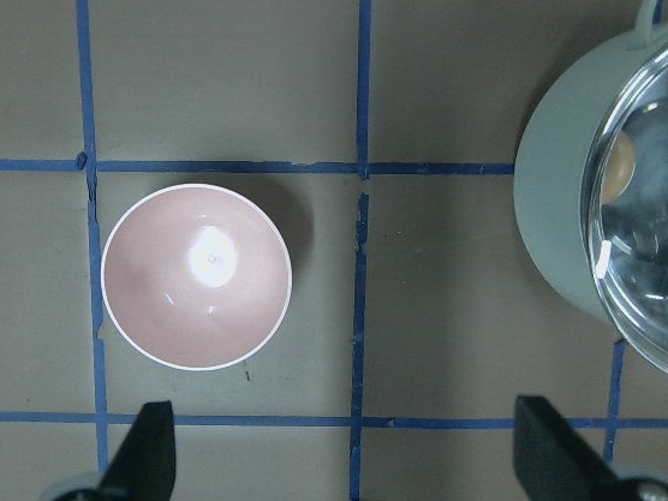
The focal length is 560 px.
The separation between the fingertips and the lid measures 38.8 centimetres.
